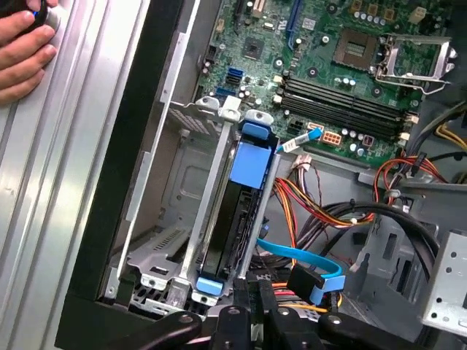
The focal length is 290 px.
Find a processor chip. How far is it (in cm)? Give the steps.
Location: (355, 47)
Opposite edges: (338, 44), (373, 54)
Span in pixels = √((373 − 338)² + (54 − 44)²) = 36 px
Real span ≈ 4.0 cm
Distance = focal length × real span / span in pixels = 290 × 4.0 / 36 = 32.2 cm
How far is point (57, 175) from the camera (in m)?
0.35
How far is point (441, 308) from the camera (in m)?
0.18
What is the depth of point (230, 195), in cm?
19.0
